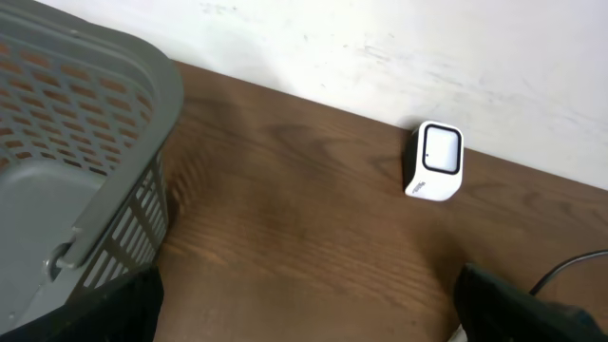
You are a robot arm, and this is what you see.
how far sideways is the grey plastic basket near (91, 91) from the tool tip
Roughly is fine.
Answer: 234 mm left.
How far forward must the end effector still travel before its fingertips draw even with the grey plastic basket near (91, 91)? Roughly is fine.
Answer: 267 mm.
Compute the up-down displacement of the grey plastic basket near (91, 91) from the gripper's pointing axis in the end effector's frame. Roughly is fine.
Answer: 3 mm up.
